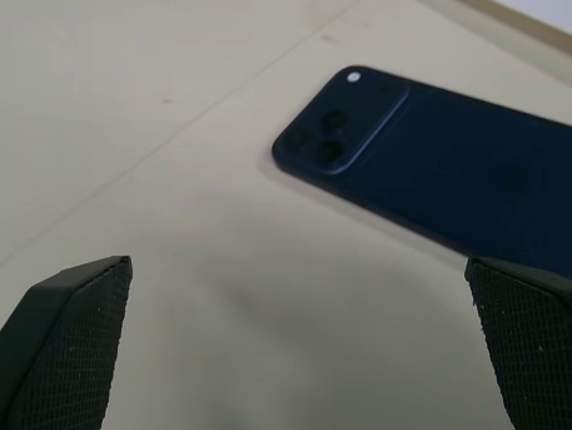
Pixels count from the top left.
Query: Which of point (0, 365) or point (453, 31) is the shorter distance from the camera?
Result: Point (0, 365).
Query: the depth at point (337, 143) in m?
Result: 0.225 metres.
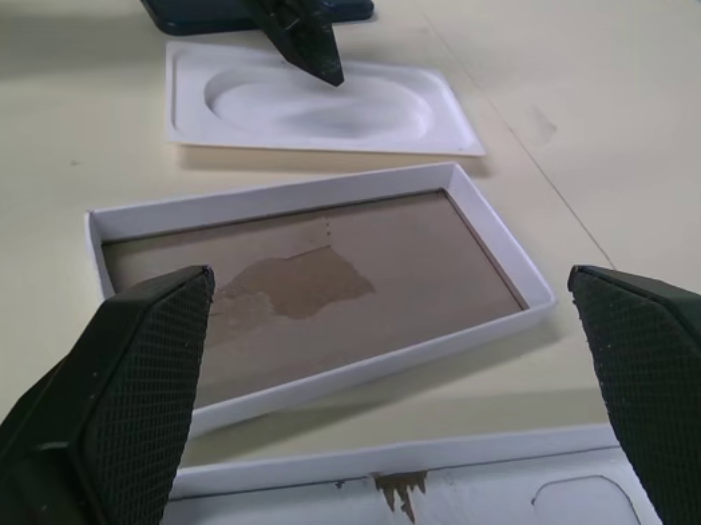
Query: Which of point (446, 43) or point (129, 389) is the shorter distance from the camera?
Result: Point (129, 389).
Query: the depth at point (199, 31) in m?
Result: 0.324 metres.
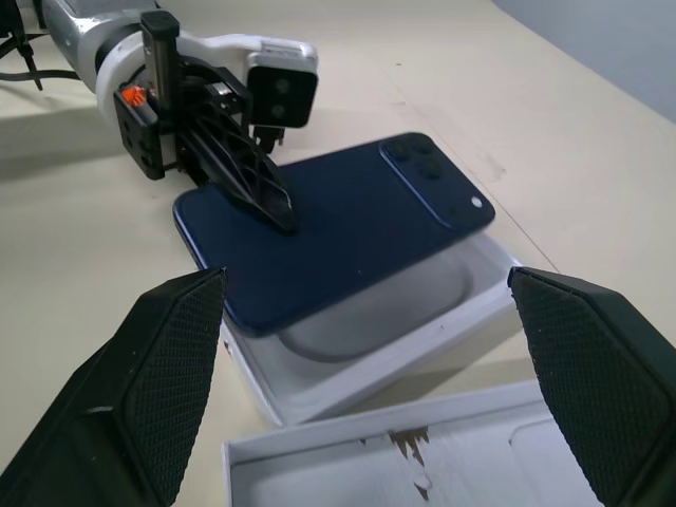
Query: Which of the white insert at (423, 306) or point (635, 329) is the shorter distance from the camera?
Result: Point (635, 329).
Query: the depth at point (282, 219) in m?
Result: 0.184 metres.
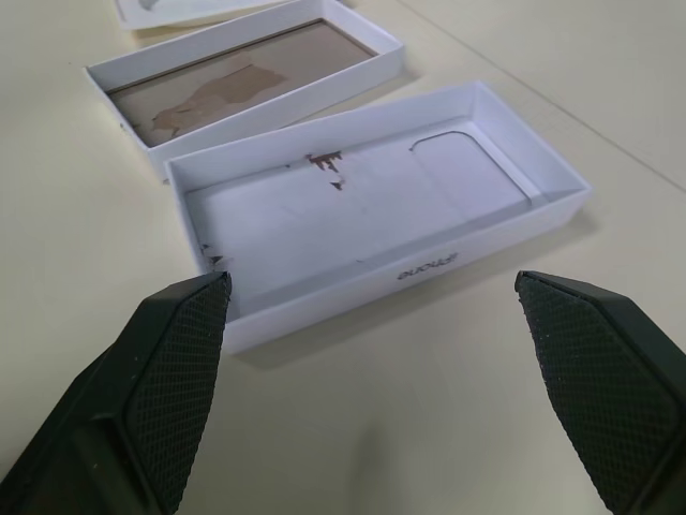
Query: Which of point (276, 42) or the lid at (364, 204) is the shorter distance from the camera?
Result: The lid at (364, 204).
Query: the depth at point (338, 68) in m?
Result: 0.293 metres.
